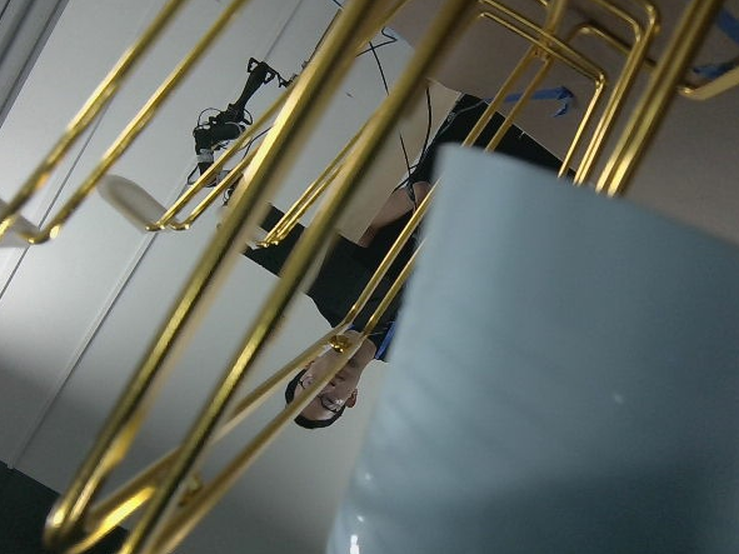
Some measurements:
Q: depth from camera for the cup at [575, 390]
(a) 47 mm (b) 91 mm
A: (b)
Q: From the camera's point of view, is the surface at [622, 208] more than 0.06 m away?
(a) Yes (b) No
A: (a)
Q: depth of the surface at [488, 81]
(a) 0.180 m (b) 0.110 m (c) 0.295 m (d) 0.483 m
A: (d)
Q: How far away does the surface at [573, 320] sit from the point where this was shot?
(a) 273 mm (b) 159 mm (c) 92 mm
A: (c)
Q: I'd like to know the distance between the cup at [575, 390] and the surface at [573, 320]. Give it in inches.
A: 0.4 in
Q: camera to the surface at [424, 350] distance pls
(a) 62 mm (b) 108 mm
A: (b)
